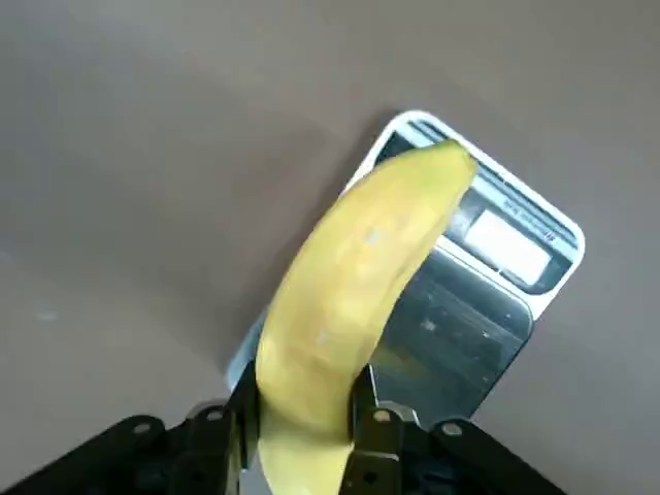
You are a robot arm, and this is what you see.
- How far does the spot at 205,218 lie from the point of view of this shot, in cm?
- approximately 24.3cm
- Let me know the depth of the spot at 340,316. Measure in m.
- approximately 0.124m
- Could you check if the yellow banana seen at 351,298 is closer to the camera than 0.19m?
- yes
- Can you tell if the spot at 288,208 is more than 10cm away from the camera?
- yes
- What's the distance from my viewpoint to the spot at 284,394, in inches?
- approximately 5.0in
